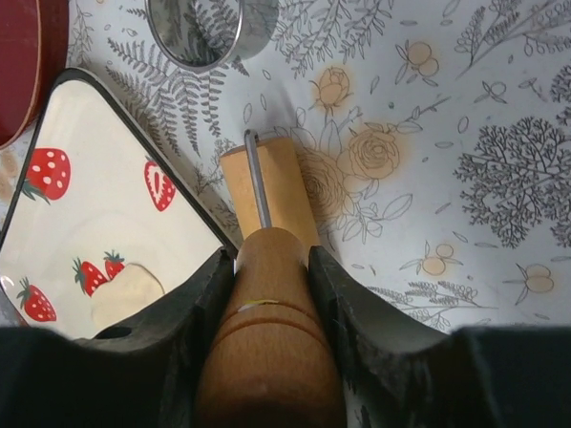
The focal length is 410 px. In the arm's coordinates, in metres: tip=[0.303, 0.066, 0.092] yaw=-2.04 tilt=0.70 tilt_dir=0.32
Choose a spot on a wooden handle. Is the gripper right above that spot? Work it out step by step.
Wooden handle: at (271, 384)
Spot straight below the gripper: (283, 244)
Gap right in the picture: about 0.039 m (measured parallel to the ground, though from here the point appears left of the landing spot)
Gap up in the picture: about 0.016 m (measured parallel to the ground, though from here the point appears below the landing spot)
Picture right, in the arm's axes = (cos(yaw), sin(yaw)) = (cos(-2.04), sin(-2.04)) = (-0.452, -0.892)
Picture up, in the arm's axes = (-sin(yaw), cos(yaw)) = (0.892, -0.452)
Move = gap right * picture right + gap up * picture up = 0.039 * (-0.452, -0.892) + 0.016 * (0.892, -0.452) = (-0.003, -0.042) m
Target = tip + move = (0.303, 0.066) + (-0.003, -0.042) = (0.300, 0.024) m
Distance to move = sqrt((-0.003)^2 + (-0.042)^2) = 0.042 m
Lined up (within 0.02 m)? 0.042 >= 0.02, so no
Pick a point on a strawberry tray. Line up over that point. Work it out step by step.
Strawberry tray: at (111, 234)
Spot straight below the gripper: (283, 244)
Gap right in the picture: about -0.214 m
Gap up in the picture: about -0.086 m (measured parallel to the ground, though from here the point appears above the landing spot)
Picture right, in the arm's axes = (cos(yaw), sin(yaw)) = (cos(-2.04), sin(-2.04)) = (-0.452, -0.892)
Picture up, in the arm's axes = (-sin(yaw), cos(yaw)) = (0.892, -0.452)
Move = gap right * picture right + gap up * picture up = -0.214 * (-0.452, -0.892) + (-0.086) * (0.892, -0.452) = (0.020, 0.230) m
Target = tip + move = (0.303, 0.066) + (0.020, 0.230) = (0.323, 0.296) m
Distance to move = sqrt(0.020^2 + 0.230^2) = 0.231 m
Lined up before moving (within 0.02 m)? 0.231 >= 0.02, so no
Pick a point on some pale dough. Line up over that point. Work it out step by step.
Pale dough: at (131, 291)
Spot straight below the gripper: (283, 244)
Gap right in the picture: about -0.202 m
Gap up in the picture: about -0.142 m
Picture right, in the arm's axes = (cos(yaw), sin(yaw)) = (cos(-2.04), sin(-2.04)) = (-0.452, -0.892)
Picture up, in the arm's axes = (-sin(yaw), cos(yaw)) = (0.892, -0.452)
Move = gap right * picture right + gap up * picture up = -0.202 * (-0.452, -0.892) + (-0.142) * (0.892, -0.452) = (-0.035, 0.244) m
Target = tip + move = (0.303, 0.066) + (-0.035, 0.244) = (0.268, 0.310) m
Distance to move = sqrt((-0.035)^2 + 0.244^2) = 0.246 m
Lined up before moving (within 0.02 m)? 0.246 >= 0.02, so no
